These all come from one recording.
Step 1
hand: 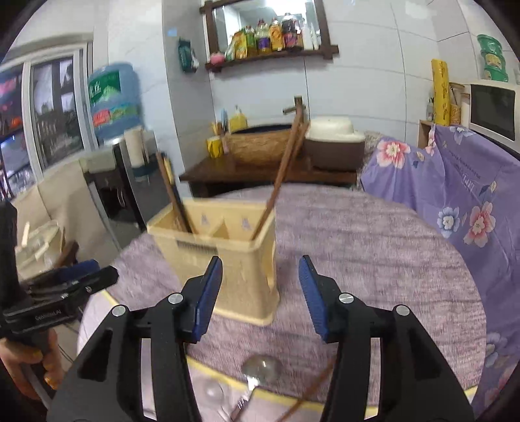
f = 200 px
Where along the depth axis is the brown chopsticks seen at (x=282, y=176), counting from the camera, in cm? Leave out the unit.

20.0

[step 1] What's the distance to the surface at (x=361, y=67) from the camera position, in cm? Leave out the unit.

78.0

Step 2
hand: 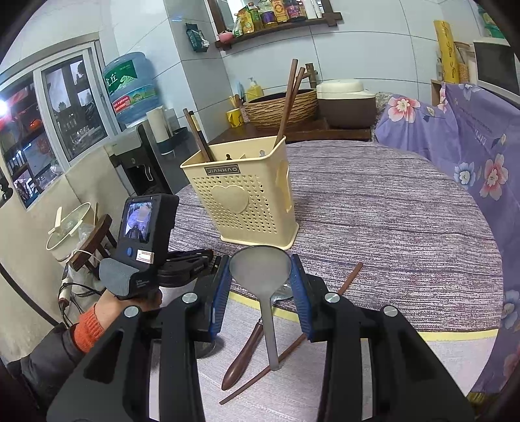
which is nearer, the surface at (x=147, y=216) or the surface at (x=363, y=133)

surface at (x=147, y=216)

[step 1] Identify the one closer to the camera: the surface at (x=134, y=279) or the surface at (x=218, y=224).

surface at (x=218, y=224)

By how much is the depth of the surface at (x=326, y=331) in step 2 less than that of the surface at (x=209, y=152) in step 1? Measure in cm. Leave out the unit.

105.9

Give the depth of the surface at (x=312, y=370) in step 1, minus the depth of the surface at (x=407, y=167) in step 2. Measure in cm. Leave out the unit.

-19.5

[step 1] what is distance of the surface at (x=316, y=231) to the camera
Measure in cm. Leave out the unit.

41.0

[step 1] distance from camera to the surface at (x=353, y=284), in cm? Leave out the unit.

27.9

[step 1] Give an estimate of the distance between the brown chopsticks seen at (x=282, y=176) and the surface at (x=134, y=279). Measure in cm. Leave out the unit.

36.2

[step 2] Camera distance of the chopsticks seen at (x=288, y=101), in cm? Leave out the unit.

22.2

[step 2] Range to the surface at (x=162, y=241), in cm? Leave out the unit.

18.9

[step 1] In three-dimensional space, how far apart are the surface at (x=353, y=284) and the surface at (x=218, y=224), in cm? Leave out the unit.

22.7

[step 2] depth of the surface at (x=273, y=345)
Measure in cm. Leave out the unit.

10.5

